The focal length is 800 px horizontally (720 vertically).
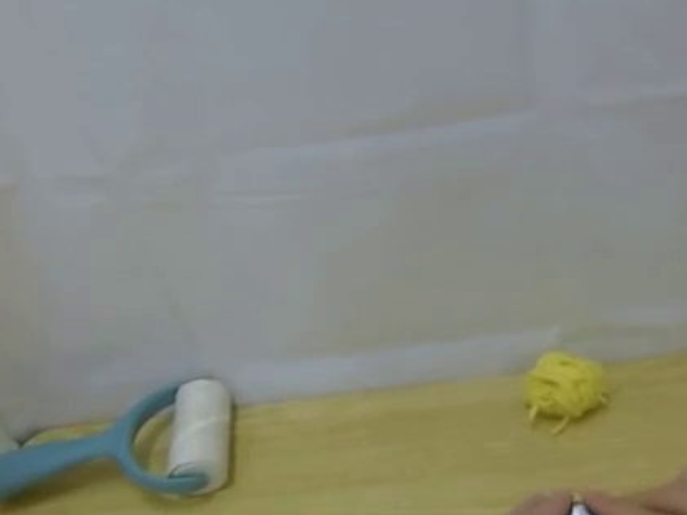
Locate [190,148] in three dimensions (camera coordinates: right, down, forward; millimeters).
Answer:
(-104, -83, 575)

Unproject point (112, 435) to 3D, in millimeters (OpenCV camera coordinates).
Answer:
(-188, 162, 685)

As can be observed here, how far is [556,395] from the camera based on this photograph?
0.619 meters

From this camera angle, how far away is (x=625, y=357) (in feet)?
2.184

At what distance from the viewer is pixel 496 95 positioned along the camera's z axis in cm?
53.0

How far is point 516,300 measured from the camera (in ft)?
2.084

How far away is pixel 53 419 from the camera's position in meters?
0.756

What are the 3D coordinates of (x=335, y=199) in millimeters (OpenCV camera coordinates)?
(-4, -46, 588)

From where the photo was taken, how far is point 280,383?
71.4cm

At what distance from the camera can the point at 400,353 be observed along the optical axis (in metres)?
0.682

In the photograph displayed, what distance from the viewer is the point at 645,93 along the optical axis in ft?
1.728

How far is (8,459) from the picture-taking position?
69.7 centimetres
